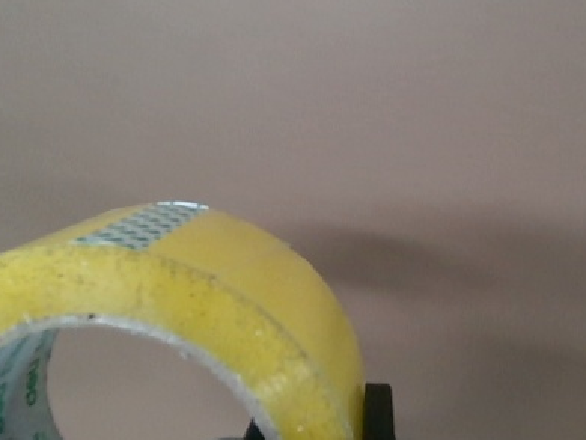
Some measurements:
Compared with the surface at (497, 94), the surface at (430, 415) is farther from the lens by four centimetres.
Of the surface at (546, 104) and the surface at (190, 336), the more remote from the camera is the surface at (546, 104).
The surface at (535, 300) lies at a distance from the surface at (190, 336) of about twenty-one centimetres.
For the surface at (217, 413) versus the surface at (535, 300), the deeper object is the surface at (217, 413).
The distance from the camera to the surface at (5, 184) is thirty-three centimetres.
In the real scene, the surface at (546, 104) and the surface at (5, 184) are separated by twenty-eight centimetres, point to point.
distance from the surface at (497, 94) to the surface at (430, 415) is roughly seventeen centimetres
